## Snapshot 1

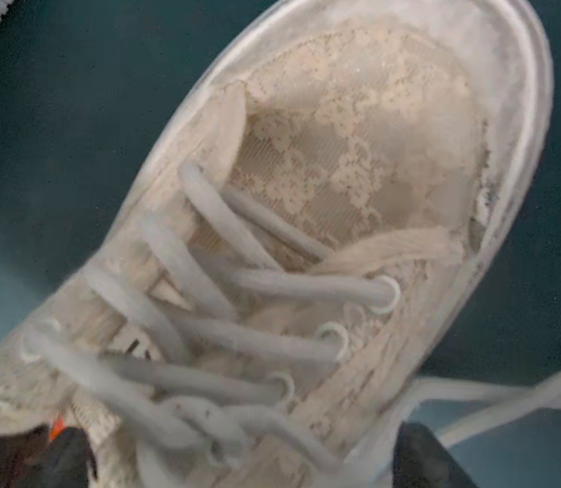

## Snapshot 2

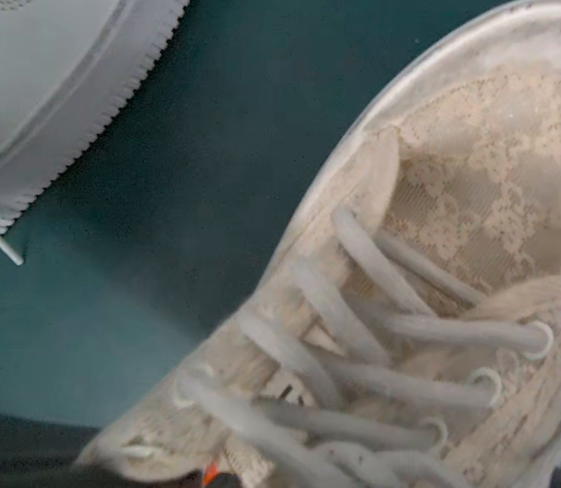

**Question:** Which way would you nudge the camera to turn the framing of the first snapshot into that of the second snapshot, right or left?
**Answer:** left

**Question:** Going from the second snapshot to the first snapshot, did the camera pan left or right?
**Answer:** right

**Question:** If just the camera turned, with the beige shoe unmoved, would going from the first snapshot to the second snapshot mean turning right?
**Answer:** no

